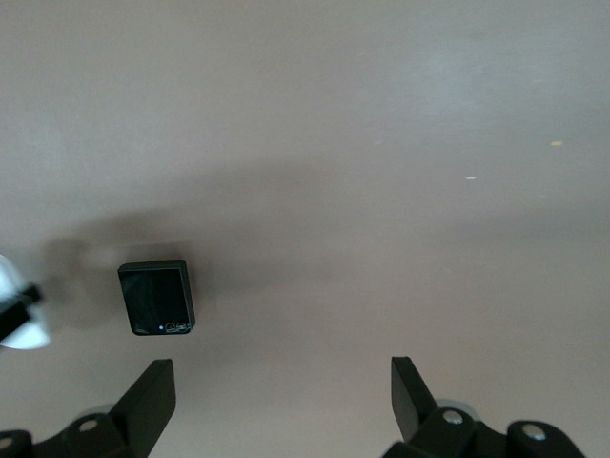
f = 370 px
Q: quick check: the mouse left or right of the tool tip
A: Left.
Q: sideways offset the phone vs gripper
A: Left 5.9 inches.
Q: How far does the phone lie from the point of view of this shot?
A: Around 15.8 inches.
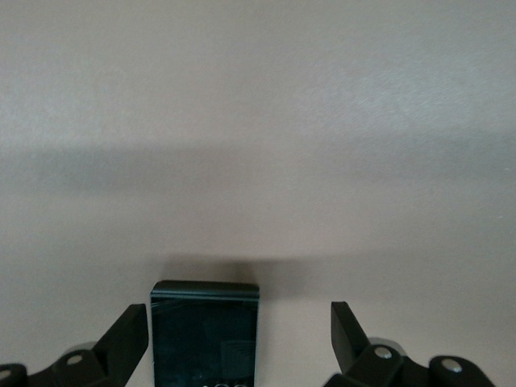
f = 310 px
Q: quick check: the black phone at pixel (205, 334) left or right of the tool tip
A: Left.
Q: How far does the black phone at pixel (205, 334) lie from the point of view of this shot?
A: Around 8.0 inches.
